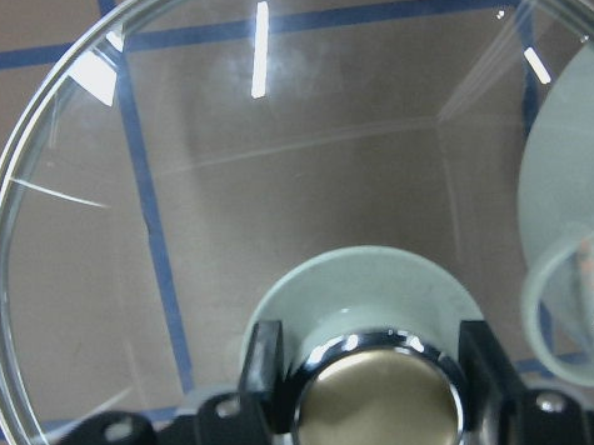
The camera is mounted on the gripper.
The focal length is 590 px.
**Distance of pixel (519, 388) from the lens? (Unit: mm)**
115 millimeters

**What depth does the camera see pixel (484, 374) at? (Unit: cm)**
12.7 centimeters

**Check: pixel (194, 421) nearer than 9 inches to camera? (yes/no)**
yes

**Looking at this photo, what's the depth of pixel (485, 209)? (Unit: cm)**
36.5 centimeters

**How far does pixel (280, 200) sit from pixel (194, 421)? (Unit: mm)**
263 millimeters

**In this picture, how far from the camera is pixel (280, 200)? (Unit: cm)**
36.6 centimeters

